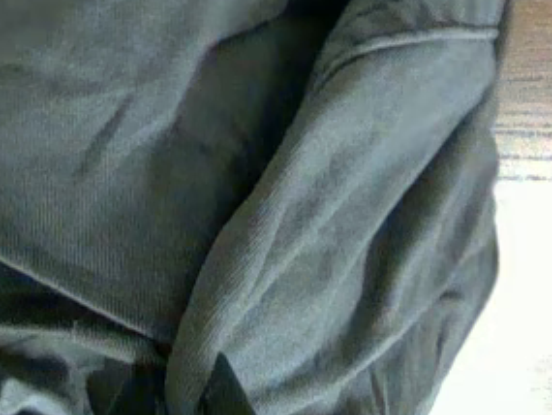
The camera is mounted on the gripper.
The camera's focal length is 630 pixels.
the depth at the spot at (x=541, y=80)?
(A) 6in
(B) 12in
B
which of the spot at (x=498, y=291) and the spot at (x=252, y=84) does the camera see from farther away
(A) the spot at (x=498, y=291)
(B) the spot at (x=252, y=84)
A
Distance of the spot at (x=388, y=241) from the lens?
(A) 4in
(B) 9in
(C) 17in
B
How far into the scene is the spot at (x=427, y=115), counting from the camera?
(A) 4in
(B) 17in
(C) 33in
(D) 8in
D
